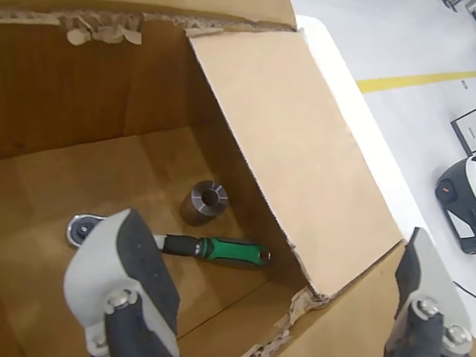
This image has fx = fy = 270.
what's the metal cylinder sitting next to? It's next to the green-handled ratchet.
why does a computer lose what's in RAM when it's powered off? RAM is volatile memory, so it needs power to hold its data.
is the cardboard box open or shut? Open, flaps folded out
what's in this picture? A gripper's two fingers are over an open cardboard box holding a ratchet with a green and black handle and a short metal cylinder.
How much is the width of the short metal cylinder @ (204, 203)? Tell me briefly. 3.8 cm
